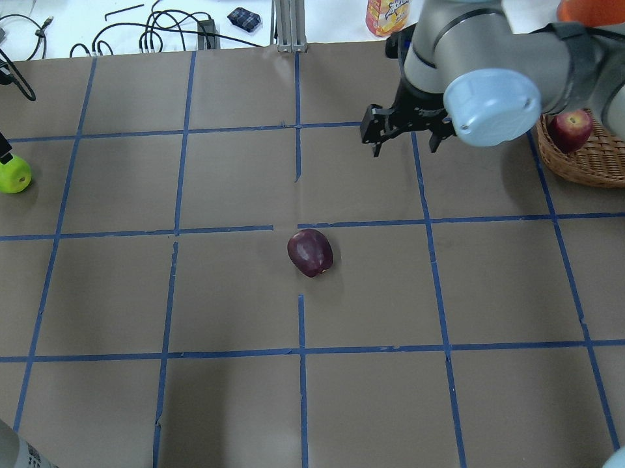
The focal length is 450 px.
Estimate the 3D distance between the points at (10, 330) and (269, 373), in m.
0.483
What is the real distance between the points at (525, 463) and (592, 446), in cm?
10.9
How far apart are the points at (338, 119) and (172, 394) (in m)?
0.641
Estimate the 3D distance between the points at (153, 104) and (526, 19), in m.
0.965
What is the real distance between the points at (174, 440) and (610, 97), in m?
0.738
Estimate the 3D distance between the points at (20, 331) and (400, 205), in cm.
74.9
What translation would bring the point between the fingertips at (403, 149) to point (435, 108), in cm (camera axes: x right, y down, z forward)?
0.4, -2.6, -14.9
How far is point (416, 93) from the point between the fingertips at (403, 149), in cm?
16.0
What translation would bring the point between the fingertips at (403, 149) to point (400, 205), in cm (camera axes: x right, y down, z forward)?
3.5, 8.0, 16.3
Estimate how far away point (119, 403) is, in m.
0.768
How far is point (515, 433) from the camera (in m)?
0.716
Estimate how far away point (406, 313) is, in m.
0.803
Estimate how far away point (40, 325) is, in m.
0.832
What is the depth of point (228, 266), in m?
0.861
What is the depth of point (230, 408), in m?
0.752
